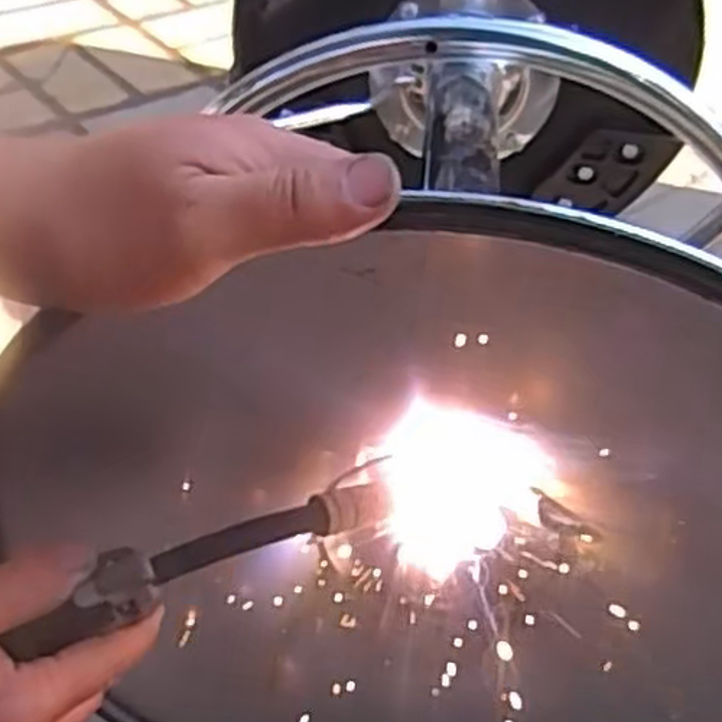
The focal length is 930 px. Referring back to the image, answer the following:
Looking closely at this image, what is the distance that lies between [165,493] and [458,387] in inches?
5.37

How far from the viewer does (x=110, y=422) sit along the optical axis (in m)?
0.388

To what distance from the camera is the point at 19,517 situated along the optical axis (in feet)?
1.286

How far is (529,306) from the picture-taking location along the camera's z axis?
0.982 ft

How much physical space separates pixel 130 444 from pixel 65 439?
27 millimetres

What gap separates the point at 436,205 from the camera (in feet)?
0.878

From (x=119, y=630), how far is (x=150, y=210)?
18.3 cm

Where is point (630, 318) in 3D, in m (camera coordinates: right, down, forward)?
(0.084, -0.012, 0.290)

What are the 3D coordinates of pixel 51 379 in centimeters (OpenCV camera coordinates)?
(-12.6, 0.9, 38.1)

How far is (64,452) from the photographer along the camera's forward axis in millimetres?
390

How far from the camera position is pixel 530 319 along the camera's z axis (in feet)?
0.999

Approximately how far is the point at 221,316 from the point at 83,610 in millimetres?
124

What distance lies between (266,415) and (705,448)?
17.2cm

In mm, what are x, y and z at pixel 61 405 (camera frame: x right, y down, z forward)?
(-124, 19, 384)

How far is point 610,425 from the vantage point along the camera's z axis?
338mm

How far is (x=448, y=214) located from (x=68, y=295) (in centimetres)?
11.0

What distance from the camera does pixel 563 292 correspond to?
0.942ft

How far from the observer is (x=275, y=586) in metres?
0.449
